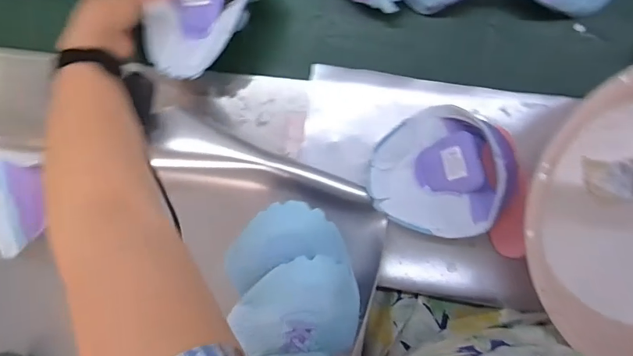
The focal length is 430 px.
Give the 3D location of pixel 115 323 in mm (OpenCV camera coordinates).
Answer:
(-124, 90, 287)

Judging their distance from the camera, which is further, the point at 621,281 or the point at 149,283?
the point at 621,281

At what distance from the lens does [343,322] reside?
0.499 meters

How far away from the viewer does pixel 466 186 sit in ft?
1.543

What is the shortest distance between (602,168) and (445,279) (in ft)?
0.745

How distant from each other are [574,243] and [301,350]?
15.46 inches

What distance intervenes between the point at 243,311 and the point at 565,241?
0.442 metres

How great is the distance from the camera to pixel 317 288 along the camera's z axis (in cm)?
46.5

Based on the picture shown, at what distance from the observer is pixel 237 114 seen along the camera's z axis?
55.4cm

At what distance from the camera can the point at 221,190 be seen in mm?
495

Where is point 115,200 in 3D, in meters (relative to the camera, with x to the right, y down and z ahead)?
(-0.146, 0.016, 0.332)

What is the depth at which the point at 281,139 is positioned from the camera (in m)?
0.544

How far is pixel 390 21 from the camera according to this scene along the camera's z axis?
55.2 cm

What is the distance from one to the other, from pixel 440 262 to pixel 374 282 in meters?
0.083

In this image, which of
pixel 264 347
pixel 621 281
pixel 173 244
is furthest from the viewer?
pixel 621 281

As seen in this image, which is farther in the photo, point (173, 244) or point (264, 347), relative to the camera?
point (264, 347)

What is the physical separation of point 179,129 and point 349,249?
242 mm

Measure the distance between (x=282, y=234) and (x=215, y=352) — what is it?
0.235 m

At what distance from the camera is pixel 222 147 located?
0.510m

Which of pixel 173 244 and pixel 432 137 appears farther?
pixel 432 137

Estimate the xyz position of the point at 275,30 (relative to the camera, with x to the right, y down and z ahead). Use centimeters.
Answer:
(-5.5, -20.3, 59.1)

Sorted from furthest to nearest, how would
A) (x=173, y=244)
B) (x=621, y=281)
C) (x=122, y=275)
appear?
(x=621, y=281)
(x=173, y=244)
(x=122, y=275)

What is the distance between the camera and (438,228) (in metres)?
0.475
